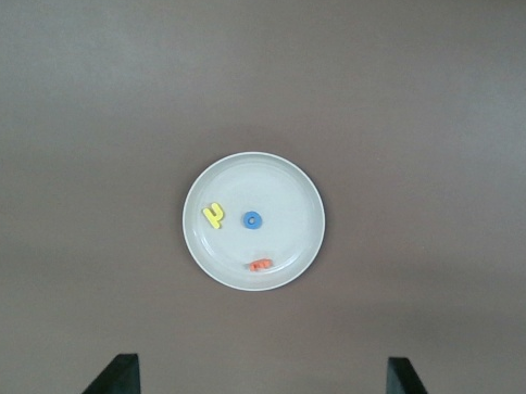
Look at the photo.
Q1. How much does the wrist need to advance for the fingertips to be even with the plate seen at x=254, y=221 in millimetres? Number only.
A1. 445

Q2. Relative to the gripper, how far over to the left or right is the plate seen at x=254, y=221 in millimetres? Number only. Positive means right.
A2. -43

